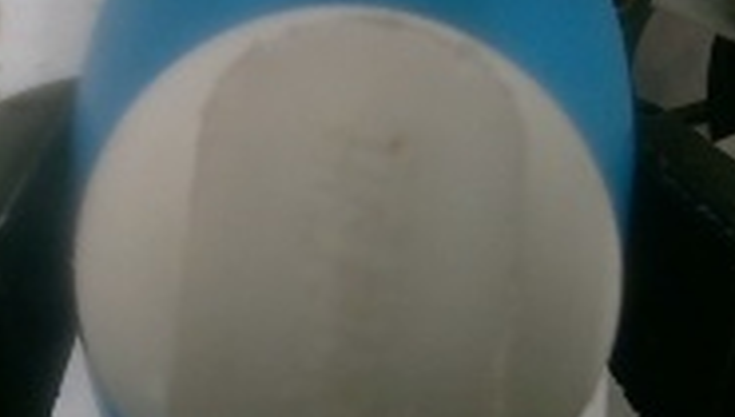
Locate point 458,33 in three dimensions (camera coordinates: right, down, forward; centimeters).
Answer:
(0.7, -1.3, 6.4)

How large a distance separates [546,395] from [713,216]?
2.2cm

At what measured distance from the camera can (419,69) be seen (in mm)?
63

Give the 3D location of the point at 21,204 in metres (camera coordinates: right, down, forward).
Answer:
(-0.031, 0.000, 0.074)

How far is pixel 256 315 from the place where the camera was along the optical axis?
0.068 m

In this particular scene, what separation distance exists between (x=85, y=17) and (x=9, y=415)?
25.2 centimetres

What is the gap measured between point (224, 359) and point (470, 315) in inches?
0.76

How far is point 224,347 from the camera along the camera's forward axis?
68 mm

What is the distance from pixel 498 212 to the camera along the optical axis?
0.067m

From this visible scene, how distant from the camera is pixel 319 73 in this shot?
0.063 meters

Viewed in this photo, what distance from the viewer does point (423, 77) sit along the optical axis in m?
0.063

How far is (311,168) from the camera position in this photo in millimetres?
65

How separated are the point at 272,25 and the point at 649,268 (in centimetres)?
4.7

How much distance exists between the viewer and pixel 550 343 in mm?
71

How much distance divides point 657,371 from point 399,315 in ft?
0.114

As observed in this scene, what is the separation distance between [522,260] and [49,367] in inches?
1.86

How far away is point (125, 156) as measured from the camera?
66mm

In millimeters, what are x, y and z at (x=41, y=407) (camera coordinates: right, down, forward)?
(-32, 19, 82)
